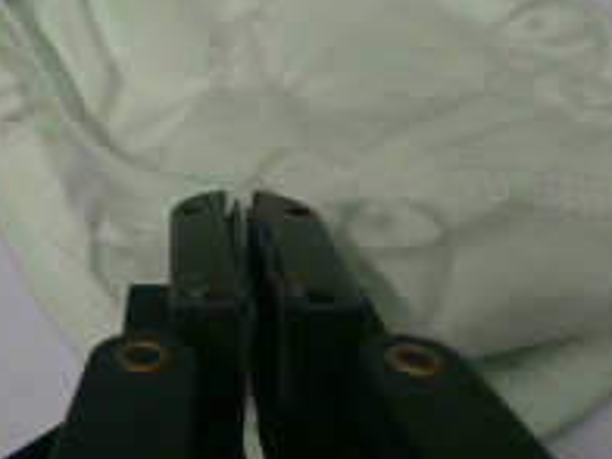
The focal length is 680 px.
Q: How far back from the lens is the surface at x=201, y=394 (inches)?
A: It's roughly 2.7 inches from the lens.
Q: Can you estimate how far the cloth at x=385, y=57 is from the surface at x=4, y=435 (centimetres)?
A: approx 10.4 centimetres
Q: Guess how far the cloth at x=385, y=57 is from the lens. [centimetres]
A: The cloth at x=385, y=57 sits about 13.8 centimetres away.
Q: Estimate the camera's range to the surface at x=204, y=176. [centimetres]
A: 12.4 centimetres.
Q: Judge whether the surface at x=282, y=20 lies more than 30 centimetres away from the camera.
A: nope
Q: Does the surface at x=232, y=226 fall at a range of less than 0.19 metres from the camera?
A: yep
